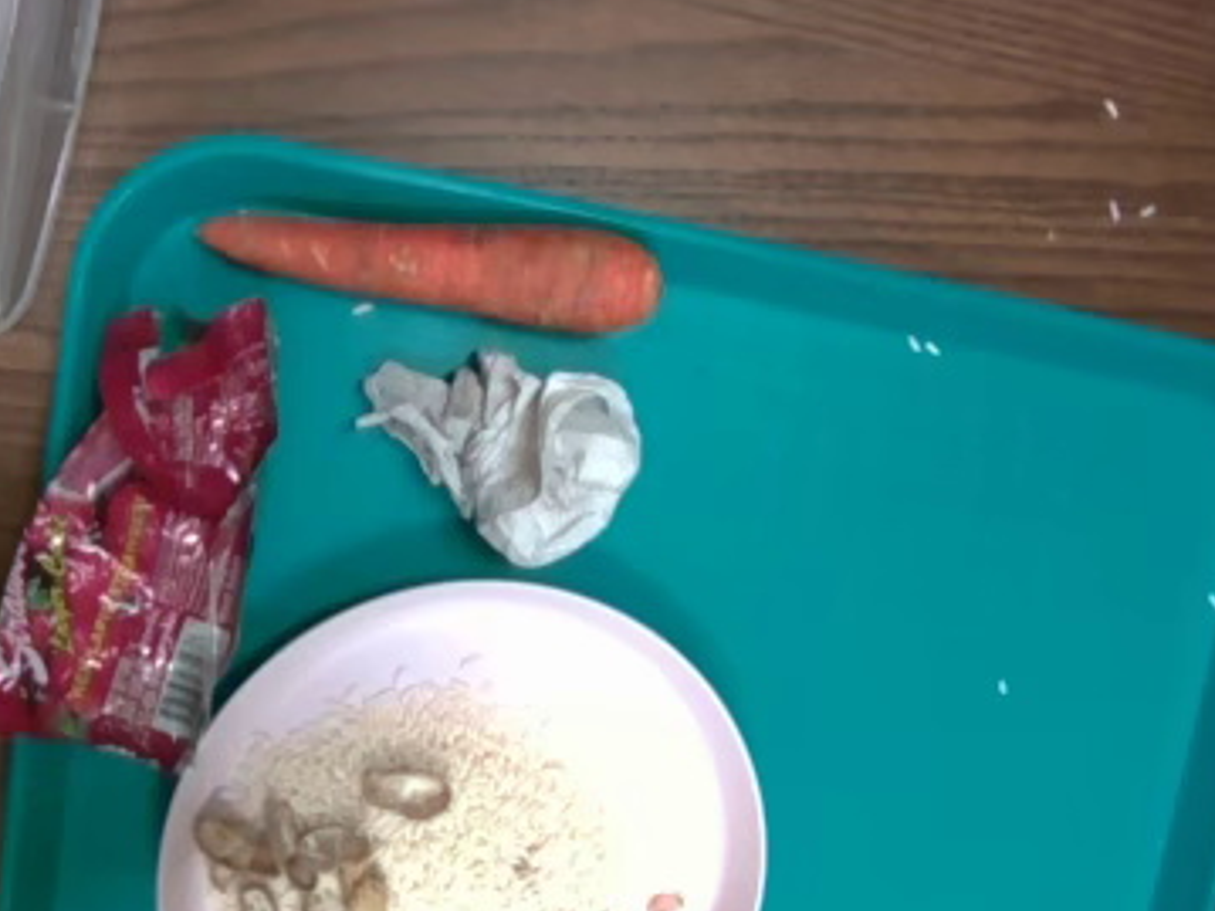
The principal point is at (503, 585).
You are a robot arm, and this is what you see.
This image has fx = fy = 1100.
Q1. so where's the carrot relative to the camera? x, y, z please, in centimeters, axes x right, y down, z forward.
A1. (1.9, -8.5, 30.6)

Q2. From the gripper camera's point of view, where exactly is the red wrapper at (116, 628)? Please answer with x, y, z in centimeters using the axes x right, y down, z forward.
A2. (-10.5, 1.2, 30.2)

